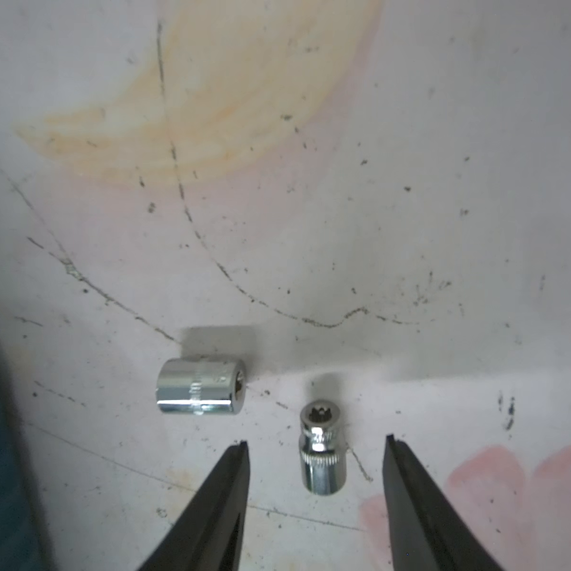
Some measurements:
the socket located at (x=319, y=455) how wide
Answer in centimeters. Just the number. 1.7
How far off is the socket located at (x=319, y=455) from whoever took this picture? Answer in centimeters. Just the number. 10.9
